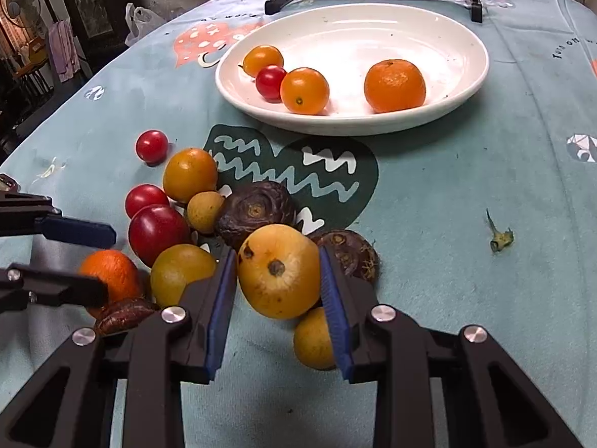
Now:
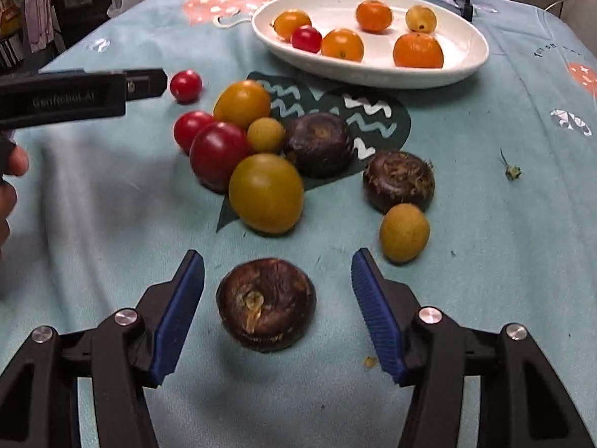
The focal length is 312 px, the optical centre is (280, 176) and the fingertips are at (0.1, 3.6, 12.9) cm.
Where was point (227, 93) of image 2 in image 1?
[171, 164]
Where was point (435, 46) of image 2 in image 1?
[414, 77]
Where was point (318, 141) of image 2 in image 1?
[248, 223]
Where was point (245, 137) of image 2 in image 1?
[184, 216]
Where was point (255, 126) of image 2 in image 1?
[192, 203]
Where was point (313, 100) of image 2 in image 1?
[271, 157]
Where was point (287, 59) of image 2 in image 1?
[245, 112]
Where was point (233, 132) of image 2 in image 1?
[165, 215]
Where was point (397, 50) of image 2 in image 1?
[367, 86]
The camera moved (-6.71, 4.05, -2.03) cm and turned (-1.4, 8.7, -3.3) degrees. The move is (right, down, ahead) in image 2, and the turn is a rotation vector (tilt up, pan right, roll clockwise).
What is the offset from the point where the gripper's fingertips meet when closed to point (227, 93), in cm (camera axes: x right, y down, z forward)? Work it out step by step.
In image 1: (171, 164)
Lens distortion: small
Corrected for the turn = (171, 164) rotated by (1.4, -8.7, 3.3) degrees = (115, 147)
Parallax in x = 115 − 227 = -112 px
Pixels from centre = 115 − 280 = -165 px
Depth = (focal length × move right − pixels from centre × move ahead) / parallax = (312 × (-6.71) − (-165) × (-2.03)) / (-112) = (-2093.52 − 334.95) / (-112) = -2428.47 / (-112) = 21.7 cm
Right of the camera ≈ -3.8 cm
Down from the camera ≈ -5.9 cm
From the fingertips = (right, down, depth) − fingertips = (-3.8, -5.9, 21.7) − (0.1, 3.6, 12.9) = (-3.9, -9.5, 8.8) cm
Between the fingers? no
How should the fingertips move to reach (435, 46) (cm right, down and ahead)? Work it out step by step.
In image 1: (414, 77)
Lens distortion: too large to triangulate
Depth ≈ 22.3 cm
Right of the camera ≈ 13.2 cm
Down from the camera ≈ -11.0 cm
From the fingertips = (right, down, depth) − fingertips = (13.2, -11.0, 22.3) − (0.1, 3.6, 12.9) = (13.1, -14.6, 9.4) cm
Between the fingers? no
